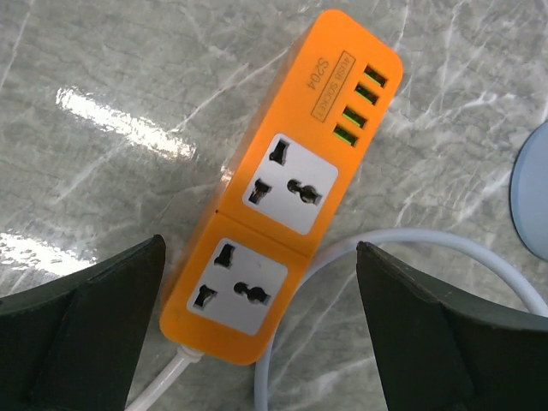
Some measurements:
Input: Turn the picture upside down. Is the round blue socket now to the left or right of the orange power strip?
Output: left
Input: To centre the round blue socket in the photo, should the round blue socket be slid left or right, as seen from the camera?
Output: left
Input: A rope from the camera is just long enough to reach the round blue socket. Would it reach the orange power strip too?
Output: yes
